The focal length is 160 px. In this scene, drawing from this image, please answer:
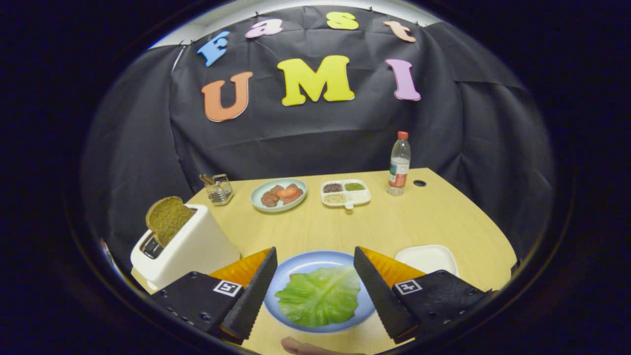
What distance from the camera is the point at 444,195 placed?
462mm

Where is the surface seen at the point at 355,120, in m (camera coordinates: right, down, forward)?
(0.174, -0.341, 0.715)

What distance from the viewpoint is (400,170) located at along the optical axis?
1.525ft

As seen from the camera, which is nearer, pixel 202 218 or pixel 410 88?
pixel 202 218

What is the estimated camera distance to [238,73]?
569 millimetres

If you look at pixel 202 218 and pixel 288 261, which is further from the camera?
pixel 288 261

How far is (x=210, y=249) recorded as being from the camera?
0.638ft

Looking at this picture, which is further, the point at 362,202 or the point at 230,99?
the point at 230,99

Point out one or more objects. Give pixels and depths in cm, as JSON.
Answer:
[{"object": "round blue plate", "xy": [291, 266], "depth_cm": 26.6}]

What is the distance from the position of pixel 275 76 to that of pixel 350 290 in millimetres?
946

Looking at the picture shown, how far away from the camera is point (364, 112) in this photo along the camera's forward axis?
2.291ft

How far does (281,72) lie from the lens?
0.594 metres

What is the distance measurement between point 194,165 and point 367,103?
1.071 meters

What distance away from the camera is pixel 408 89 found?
0.610 metres

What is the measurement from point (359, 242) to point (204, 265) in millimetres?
324

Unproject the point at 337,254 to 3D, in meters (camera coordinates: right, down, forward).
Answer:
(0.035, 0.164, 0.277)

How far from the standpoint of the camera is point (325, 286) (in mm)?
213

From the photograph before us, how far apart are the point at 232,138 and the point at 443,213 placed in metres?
0.988
